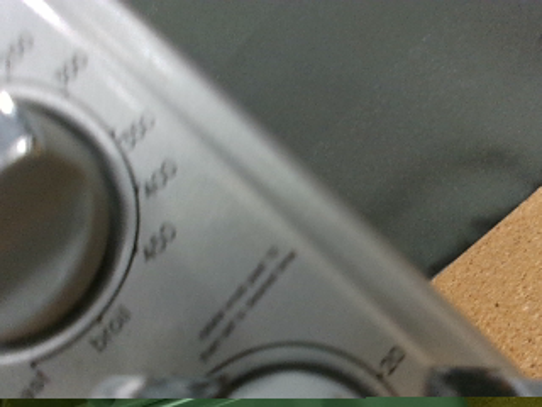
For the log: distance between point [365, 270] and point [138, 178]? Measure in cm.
Around 3.9cm.
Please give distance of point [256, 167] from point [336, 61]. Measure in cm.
Around 27.6cm.
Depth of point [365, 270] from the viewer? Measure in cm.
Around 8.5cm.
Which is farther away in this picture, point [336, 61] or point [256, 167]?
Point [336, 61].
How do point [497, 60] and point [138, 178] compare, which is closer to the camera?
Point [138, 178].
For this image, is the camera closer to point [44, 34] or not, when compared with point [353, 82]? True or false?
True.
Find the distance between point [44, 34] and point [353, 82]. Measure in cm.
Around 27.9cm.
